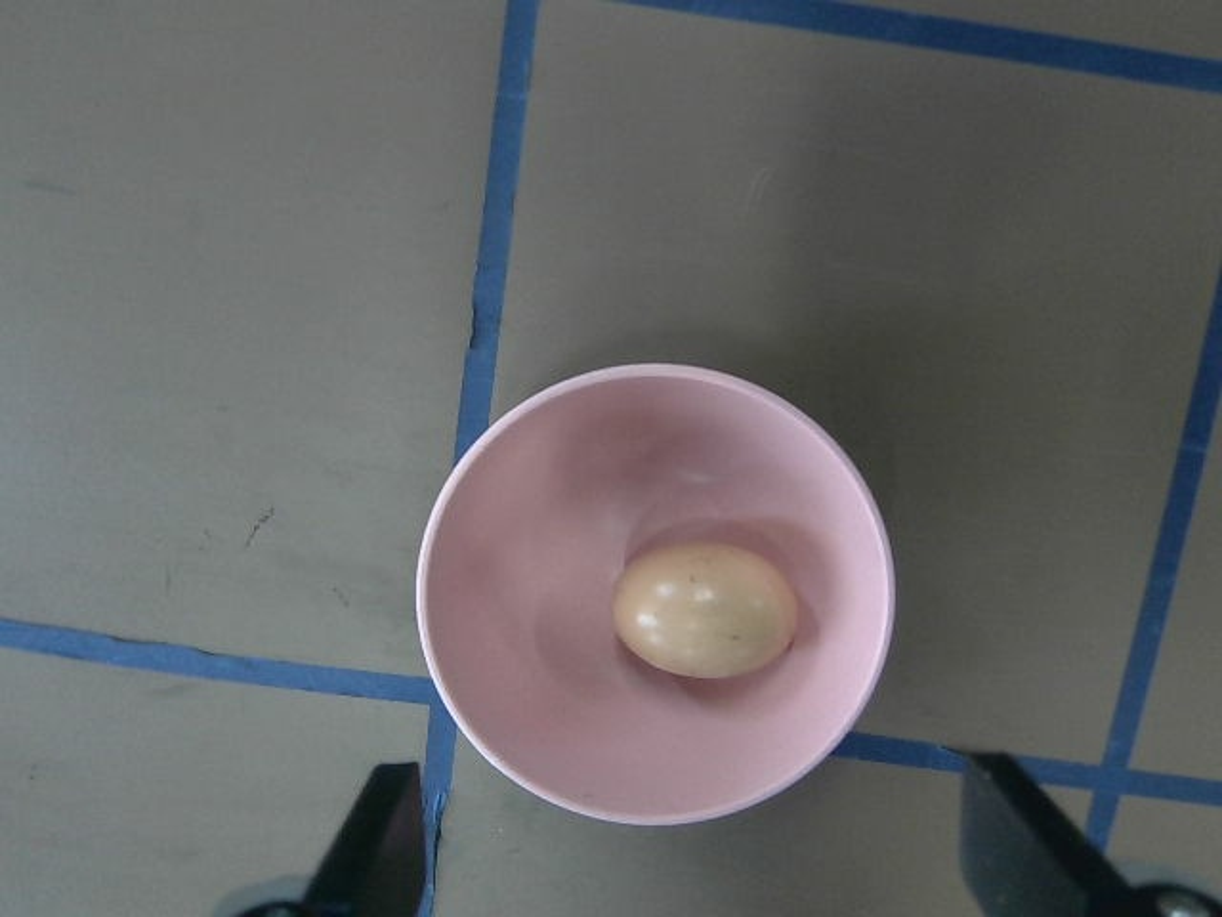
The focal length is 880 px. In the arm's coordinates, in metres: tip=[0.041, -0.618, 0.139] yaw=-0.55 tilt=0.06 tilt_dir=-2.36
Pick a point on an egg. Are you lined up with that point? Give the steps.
Egg: pixel (707, 610)
Spot straight below the gripper: (661, 591)
Offset right in the image ≈ 0.014 m
Offset up in the image ≈ -0.006 m
Image right, in the arm's axes = (cos(yaw), sin(yaw)) = (cos(-0.55), sin(-0.55)) = (0.853, -0.523)
Image up, in the arm's axes = (-sin(yaw), cos(yaw)) = (0.523, 0.853)
Move = offset right × image right + offset up × image up = 0.014 × (0.853, -0.523) + (-0.006) × (0.523, 0.853) = (0.009, -0.012) m
Goal = tip + move = (0.041, -0.618) + (0.009, -0.012) = (0.050, -0.630) m
Distance to move = √(0.009² + (-0.012)²) = 0.015 m
Lined up (within 0.02 m)? 0.015 < 0.02, so yes
